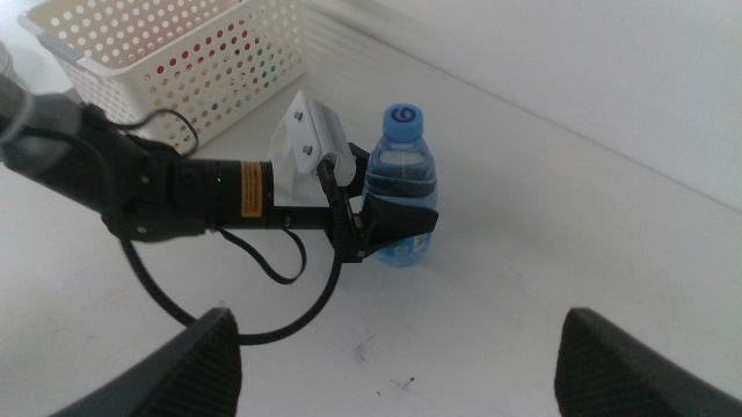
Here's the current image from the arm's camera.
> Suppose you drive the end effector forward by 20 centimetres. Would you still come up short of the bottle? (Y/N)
Y
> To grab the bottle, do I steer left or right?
From what I can see, right.
